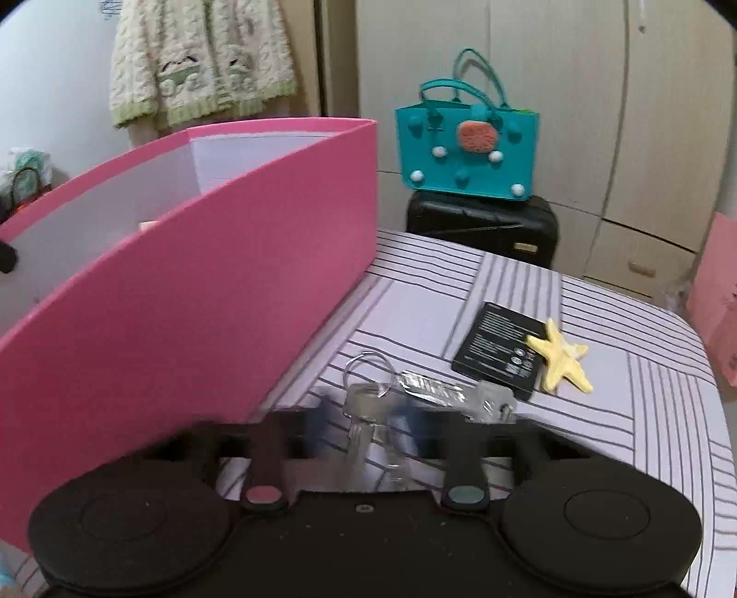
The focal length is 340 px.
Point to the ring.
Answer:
(369, 368)

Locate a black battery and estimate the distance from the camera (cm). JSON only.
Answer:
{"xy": [502, 350], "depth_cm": 19.3}

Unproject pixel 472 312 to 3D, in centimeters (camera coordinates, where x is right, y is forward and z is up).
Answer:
(7.5, 23.0, 0.5)

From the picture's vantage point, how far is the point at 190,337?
11.6 centimetres

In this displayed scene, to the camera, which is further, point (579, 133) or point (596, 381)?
point (579, 133)

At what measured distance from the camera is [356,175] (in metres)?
0.203

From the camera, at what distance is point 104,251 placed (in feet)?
0.776

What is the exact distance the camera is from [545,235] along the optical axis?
2.163 ft

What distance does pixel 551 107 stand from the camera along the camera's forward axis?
639 millimetres

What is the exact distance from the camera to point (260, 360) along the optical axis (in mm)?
164

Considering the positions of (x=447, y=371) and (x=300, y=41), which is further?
(x=300, y=41)

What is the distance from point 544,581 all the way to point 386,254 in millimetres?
270

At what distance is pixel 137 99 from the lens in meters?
0.592

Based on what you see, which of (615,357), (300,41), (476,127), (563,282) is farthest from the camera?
(300,41)

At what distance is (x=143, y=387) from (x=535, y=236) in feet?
2.474

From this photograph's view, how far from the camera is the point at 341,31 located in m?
0.765

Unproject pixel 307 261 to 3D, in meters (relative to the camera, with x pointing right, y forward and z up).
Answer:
(-0.030, 0.181, 0.031)

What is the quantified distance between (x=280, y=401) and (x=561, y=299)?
0.218 m

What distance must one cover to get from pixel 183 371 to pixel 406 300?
161mm

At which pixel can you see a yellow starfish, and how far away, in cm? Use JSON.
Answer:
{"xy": [560, 357], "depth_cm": 18.1}
